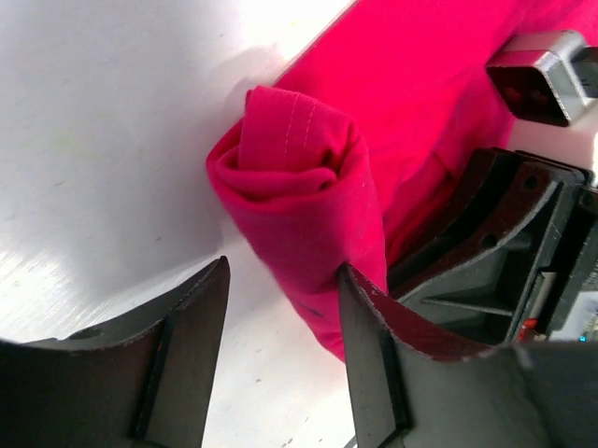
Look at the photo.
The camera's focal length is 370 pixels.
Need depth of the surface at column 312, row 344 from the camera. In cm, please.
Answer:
23.0
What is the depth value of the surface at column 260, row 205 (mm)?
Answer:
130
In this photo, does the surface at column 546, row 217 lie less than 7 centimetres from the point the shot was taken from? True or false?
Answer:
False.
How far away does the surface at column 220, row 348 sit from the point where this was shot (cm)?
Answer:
18.7
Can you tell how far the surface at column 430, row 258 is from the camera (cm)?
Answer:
19.7
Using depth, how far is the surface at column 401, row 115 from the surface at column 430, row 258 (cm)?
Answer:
7.7
